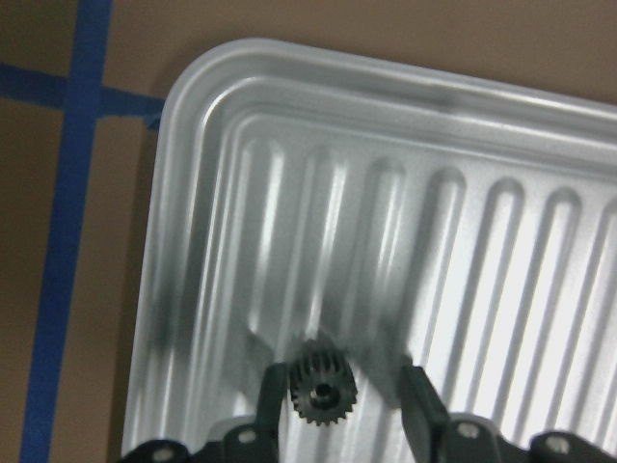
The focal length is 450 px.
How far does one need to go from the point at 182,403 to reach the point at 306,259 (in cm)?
6.4

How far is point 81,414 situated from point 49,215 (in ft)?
0.22

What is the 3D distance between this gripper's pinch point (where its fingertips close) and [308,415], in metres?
0.02

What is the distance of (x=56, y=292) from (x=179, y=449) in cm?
7.2

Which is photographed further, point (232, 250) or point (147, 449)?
point (232, 250)

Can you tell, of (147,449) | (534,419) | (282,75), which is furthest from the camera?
(534,419)

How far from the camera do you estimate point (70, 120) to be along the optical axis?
0.14m

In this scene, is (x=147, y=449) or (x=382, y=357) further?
(x=382, y=357)

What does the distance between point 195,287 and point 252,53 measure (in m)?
0.07

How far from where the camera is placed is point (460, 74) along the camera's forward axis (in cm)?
13.9

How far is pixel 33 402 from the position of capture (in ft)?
0.49

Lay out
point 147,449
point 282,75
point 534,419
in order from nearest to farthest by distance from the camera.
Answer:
point 147,449 < point 282,75 < point 534,419

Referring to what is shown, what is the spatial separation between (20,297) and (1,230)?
2.3cm

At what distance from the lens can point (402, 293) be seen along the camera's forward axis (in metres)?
0.15

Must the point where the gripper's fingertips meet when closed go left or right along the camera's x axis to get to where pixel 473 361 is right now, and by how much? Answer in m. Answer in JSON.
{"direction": "right", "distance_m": 0.045}

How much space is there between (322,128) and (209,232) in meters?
0.05

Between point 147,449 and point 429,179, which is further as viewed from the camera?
point 429,179

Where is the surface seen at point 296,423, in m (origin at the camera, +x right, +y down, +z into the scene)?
(-0.005, 0.066, 0.155)

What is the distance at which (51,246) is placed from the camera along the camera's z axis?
0.470 feet

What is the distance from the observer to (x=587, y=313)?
6.08 inches

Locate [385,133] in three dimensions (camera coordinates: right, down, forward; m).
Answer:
(0.024, -0.031, 0.142)

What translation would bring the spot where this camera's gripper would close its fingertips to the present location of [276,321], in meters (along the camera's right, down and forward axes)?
(-0.023, -0.028, -0.011)

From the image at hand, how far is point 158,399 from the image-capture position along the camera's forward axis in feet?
0.49

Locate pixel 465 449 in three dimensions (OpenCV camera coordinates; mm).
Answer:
(36, 51, 104)

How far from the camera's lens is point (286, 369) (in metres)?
0.15

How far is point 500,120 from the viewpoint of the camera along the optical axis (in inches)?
5.63
